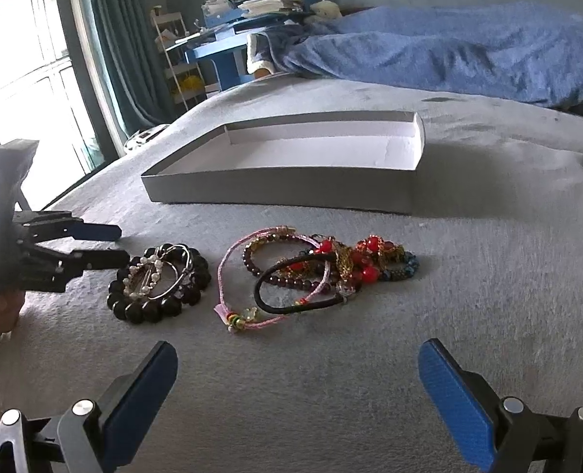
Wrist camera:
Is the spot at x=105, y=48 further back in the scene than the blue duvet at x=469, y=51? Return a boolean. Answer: true
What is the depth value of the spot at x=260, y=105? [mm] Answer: 713 millimetres
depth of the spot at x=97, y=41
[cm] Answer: 137.9 centimetres
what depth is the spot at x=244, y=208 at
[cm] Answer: 27.4 centimetres
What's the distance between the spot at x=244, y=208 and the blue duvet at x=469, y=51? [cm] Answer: 92.4 centimetres
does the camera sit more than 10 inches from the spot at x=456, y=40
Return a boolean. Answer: true
